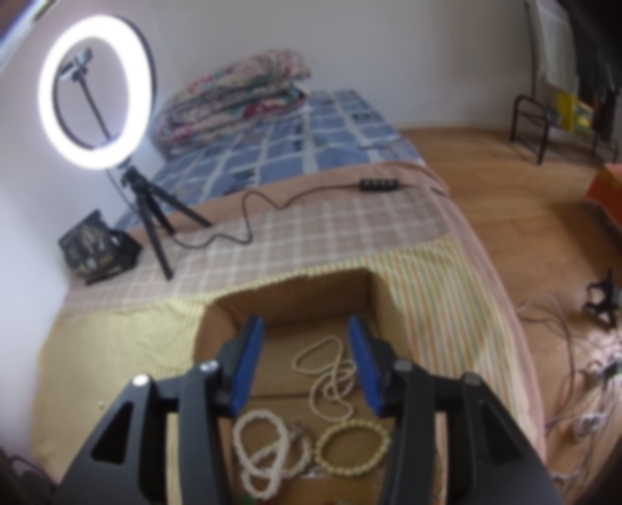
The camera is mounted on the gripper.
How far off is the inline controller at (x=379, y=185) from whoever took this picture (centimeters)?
37.3

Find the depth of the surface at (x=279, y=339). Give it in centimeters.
23.8

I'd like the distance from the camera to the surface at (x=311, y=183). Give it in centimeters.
43.7

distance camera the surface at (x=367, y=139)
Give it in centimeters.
57.1

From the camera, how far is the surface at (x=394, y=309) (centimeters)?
17.1

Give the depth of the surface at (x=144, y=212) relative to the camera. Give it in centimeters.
32.0

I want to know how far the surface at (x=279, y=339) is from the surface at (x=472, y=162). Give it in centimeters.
125.5

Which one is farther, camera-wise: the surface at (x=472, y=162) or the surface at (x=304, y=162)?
surface at (x=472, y=162)

